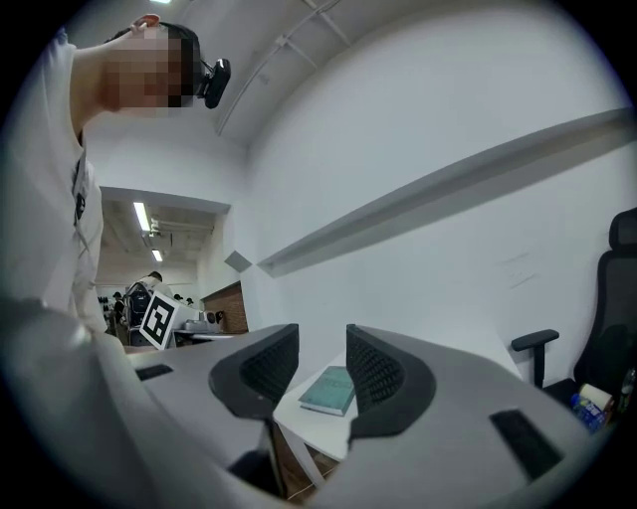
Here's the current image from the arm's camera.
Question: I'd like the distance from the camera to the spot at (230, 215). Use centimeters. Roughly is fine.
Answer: Approximately 132 centimeters.

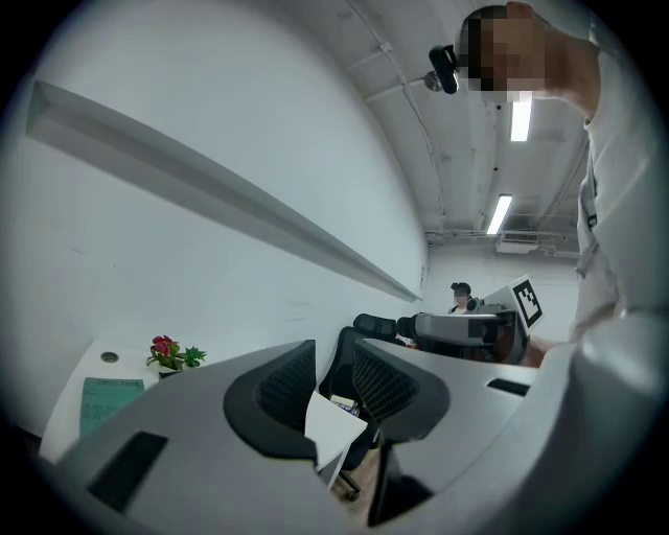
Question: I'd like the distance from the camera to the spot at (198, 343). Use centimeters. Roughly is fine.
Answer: Approximately 48 centimeters.

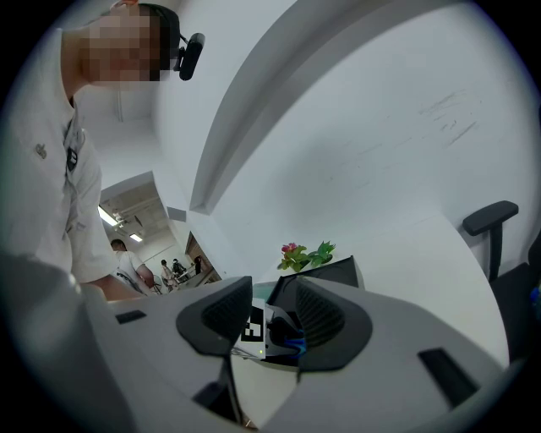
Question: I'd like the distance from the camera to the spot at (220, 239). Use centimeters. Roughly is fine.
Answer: Approximately 116 centimeters.

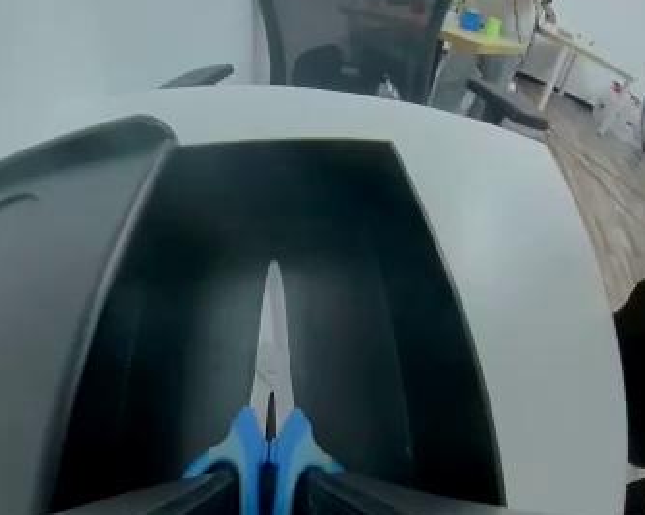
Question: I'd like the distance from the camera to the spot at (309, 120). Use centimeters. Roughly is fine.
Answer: Approximately 28 centimeters.

